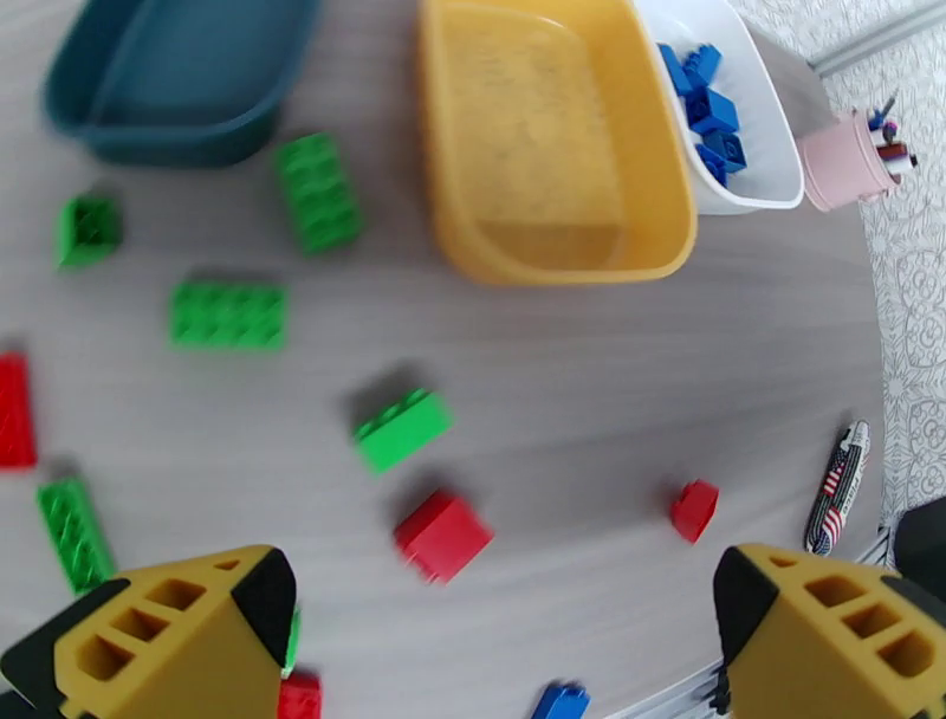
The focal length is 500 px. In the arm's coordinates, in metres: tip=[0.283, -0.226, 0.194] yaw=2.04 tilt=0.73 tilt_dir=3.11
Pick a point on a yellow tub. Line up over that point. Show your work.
Yellow tub: at (569, 256)
Spot straight below the gripper: (354, 483)
Error right in the image ≈ 0.131 m
Error up in the image ≈ 0.143 m
Image right, in the arm's axes = (cos(yaw), sin(yaw)) = (cos(2.04), sin(2.04)) = (-0.452, 0.892)
Image up, in the arm's axes = (-sin(yaw), cos(yaw)) = (-0.892, -0.452)
Move = error right × image right + error up × image up = 0.131 × (-0.452, 0.892) + 0.143 × (-0.892, -0.452) = (-0.187, 0.052) m
Goal = tip + move = (0.283, -0.226) + (-0.187, 0.052) = (0.096, -0.174) m
Distance to move = √((-0.187)² + 0.052²) = 0.194 m
Lined up already (within 0.02 m)? 0.194 ≥ 0.02, so no
